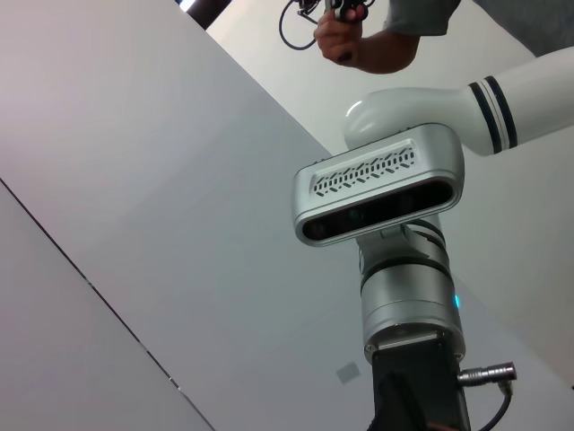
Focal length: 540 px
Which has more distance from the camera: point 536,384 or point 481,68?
Point 481,68
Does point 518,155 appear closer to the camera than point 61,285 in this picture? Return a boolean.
False
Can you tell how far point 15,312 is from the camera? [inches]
30.1 in
